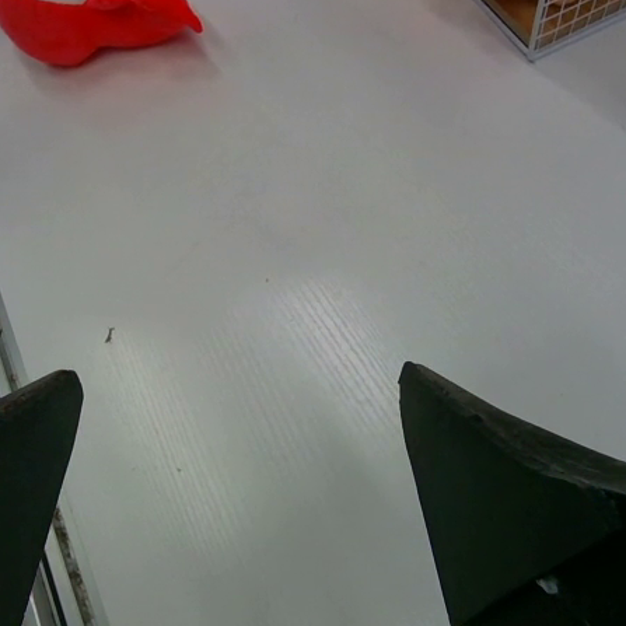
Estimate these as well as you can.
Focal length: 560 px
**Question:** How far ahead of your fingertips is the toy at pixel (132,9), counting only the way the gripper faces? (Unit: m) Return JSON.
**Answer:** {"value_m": 0.421}

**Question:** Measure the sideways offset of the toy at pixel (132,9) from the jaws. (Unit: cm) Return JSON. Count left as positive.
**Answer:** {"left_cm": 10.0}

